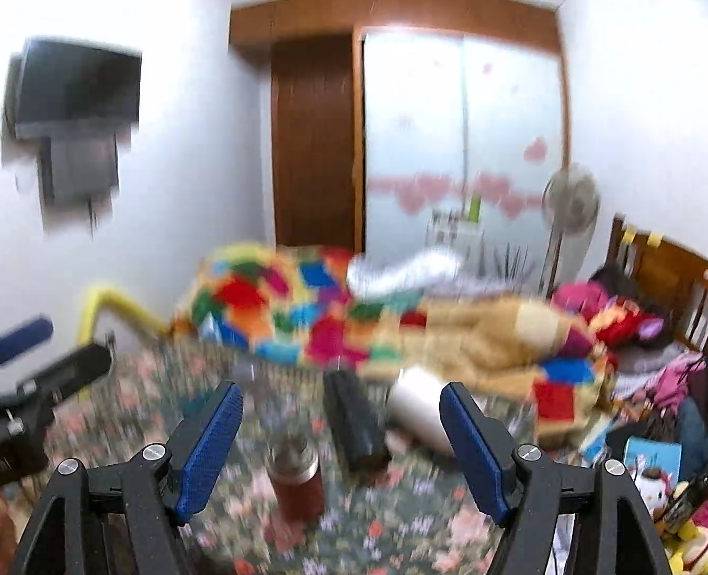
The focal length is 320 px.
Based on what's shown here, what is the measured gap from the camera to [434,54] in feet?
5.75

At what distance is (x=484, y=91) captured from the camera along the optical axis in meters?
1.78

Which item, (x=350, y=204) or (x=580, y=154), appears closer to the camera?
(x=580, y=154)

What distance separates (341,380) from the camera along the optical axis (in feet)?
1.59

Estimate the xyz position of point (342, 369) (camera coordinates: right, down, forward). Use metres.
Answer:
(-0.018, 0.131, 0.507)

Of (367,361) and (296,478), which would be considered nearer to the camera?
(296,478)

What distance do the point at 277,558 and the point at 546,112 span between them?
2570 millimetres

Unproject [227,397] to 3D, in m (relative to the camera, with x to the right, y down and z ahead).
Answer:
(-0.043, 0.037, 0.099)

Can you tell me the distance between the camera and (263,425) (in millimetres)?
465

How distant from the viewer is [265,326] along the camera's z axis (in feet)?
2.87

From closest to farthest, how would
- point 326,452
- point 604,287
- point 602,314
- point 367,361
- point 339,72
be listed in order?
point 326,452, point 367,361, point 602,314, point 604,287, point 339,72

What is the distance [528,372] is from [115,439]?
35.75 inches

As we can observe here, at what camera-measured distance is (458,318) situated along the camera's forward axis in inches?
33.18

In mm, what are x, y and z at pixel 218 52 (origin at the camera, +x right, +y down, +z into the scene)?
(-960, -1759, 1758)

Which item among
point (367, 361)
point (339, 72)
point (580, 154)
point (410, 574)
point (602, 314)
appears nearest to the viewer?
point (410, 574)

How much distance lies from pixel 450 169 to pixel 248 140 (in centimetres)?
167.9

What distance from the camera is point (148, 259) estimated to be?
148.5cm

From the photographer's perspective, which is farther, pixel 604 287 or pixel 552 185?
pixel 552 185

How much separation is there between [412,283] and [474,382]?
45.1cm

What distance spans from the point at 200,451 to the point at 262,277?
993 mm

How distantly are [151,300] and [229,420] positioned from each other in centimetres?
177.6

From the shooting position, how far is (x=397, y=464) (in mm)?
397

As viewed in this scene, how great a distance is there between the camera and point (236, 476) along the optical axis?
370mm
